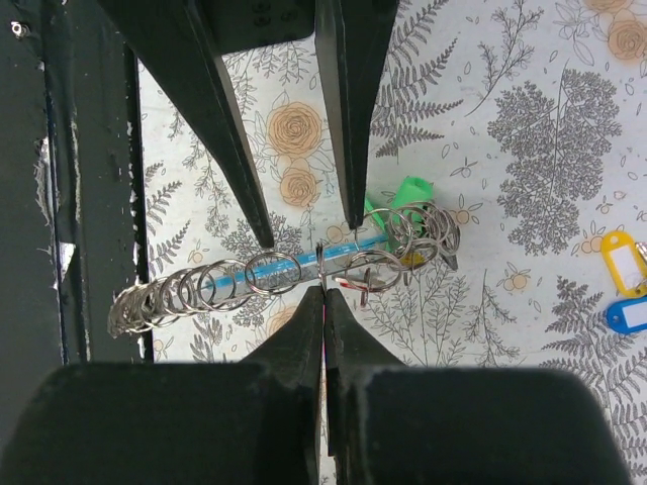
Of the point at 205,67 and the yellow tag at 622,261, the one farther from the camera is the yellow tag at 622,261.
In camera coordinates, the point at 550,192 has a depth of 10.8 inches.
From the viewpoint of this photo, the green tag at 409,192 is 10.1 inches away.
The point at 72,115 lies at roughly 11.4 inches from the camera.
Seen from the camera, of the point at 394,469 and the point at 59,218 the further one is the point at 59,218.
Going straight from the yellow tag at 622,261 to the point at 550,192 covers 2.7 inches.
